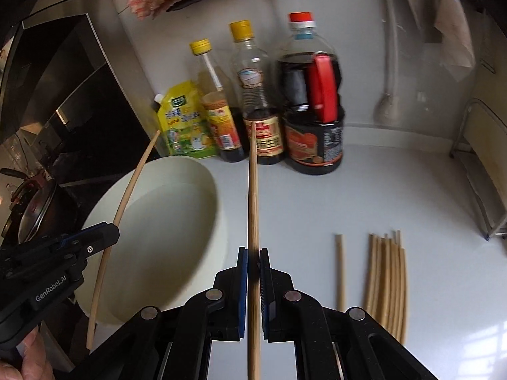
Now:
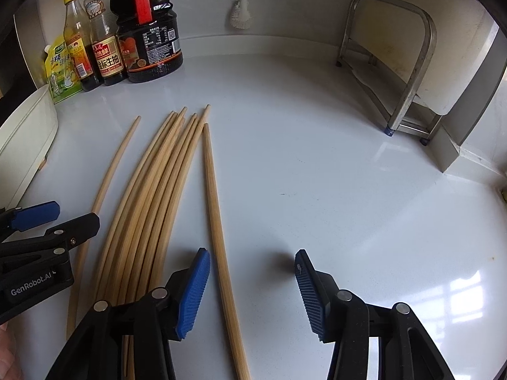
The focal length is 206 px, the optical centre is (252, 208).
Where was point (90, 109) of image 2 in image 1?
[260, 199]
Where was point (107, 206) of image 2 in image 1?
hidden
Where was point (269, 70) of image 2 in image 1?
[416, 177]
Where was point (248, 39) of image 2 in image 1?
[392, 134]
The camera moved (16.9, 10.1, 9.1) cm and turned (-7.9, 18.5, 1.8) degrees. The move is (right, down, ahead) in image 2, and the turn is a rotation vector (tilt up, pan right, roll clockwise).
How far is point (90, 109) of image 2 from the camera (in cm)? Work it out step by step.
In image 1: (260, 199)
Lens distortion: too large to triangulate
Depth ≈ 22.7 cm
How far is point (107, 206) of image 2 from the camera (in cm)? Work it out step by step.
In image 1: hidden, so can't triangulate
Depth ≈ 14.2 cm
